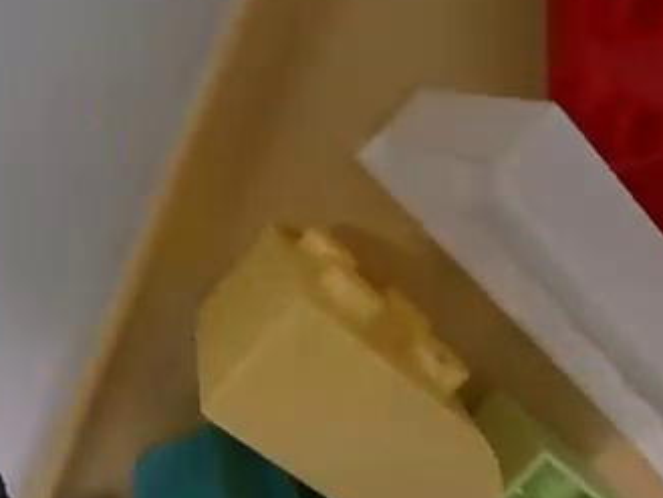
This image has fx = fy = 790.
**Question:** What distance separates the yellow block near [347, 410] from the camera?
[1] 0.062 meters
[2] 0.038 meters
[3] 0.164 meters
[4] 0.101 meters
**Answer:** 4

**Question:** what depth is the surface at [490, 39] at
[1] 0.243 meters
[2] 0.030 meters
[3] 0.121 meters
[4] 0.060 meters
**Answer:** 3

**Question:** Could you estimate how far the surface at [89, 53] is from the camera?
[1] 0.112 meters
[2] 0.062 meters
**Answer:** 1

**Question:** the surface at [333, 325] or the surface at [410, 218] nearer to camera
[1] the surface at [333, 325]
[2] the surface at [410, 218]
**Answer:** 1

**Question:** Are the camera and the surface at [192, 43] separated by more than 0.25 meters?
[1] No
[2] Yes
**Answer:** 1

